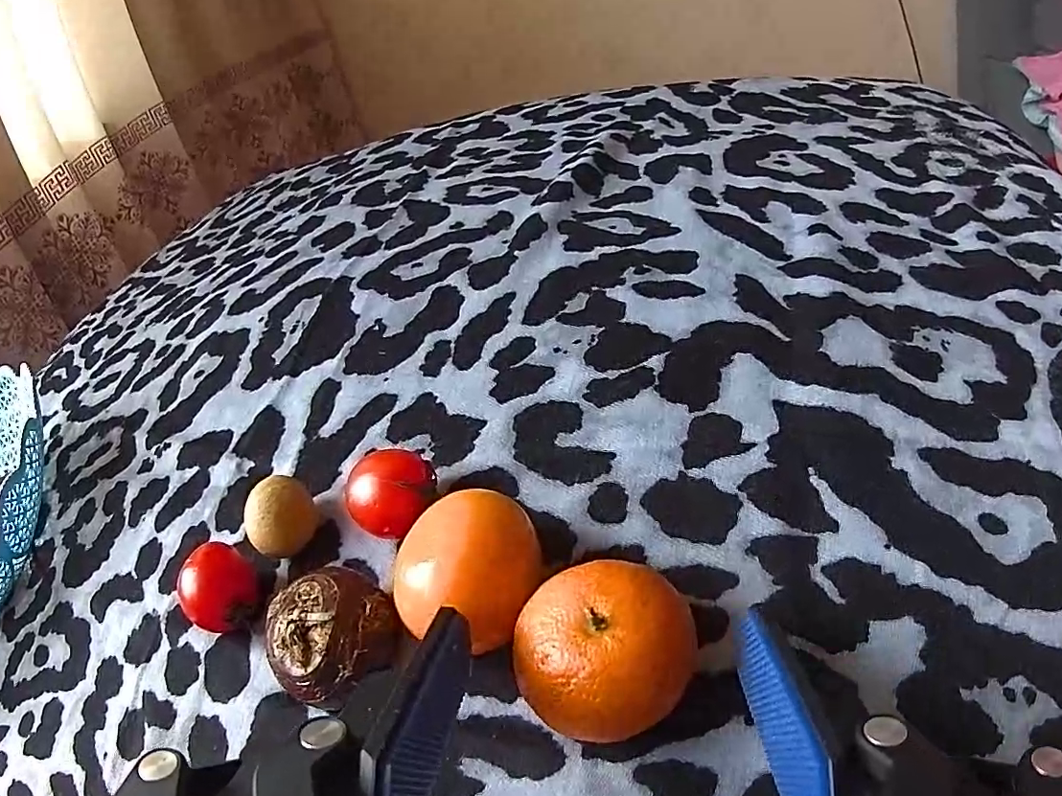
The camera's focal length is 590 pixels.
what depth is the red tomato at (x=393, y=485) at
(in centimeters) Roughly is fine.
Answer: 16 centimeters
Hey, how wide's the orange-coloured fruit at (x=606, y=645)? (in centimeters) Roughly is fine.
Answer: 4 centimeters
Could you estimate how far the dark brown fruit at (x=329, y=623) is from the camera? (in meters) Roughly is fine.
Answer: 0.13 meters
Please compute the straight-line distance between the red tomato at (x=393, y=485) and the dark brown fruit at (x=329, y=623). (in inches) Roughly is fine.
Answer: 2 inches
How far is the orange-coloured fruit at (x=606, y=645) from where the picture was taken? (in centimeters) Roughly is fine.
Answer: 11 centimeters
